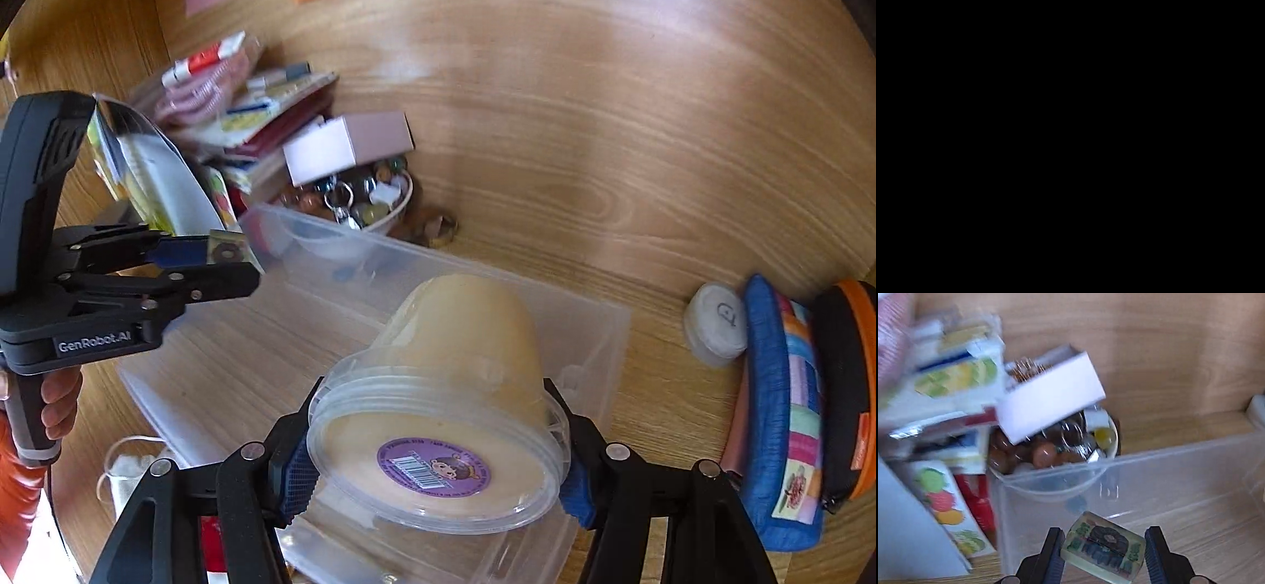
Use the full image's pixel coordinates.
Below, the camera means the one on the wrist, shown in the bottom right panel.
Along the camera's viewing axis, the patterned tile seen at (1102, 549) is 10.9cm out.
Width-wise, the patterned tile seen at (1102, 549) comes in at 3.6cm.
